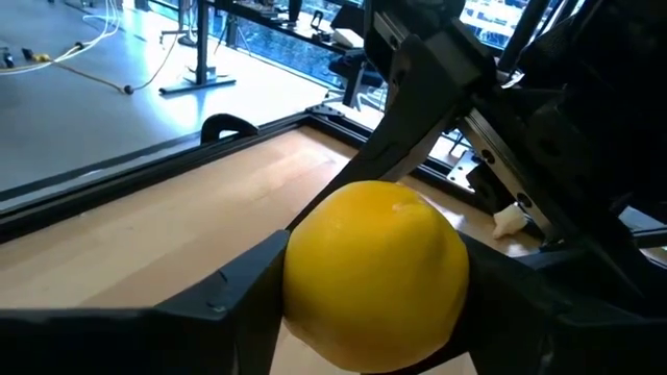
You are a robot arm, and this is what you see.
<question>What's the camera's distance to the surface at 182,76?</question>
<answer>roughly 294.8 centimetres</answer>
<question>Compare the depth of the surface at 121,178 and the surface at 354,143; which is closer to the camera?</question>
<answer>the surface at 121,178</answer>
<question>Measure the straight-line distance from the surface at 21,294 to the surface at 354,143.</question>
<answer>roughly 48.0 centimetres</answer>
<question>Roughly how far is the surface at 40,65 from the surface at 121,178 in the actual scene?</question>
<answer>roughly 298.2 centimetres</answer>
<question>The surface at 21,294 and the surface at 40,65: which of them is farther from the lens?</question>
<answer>the surface at 40,65</answer>
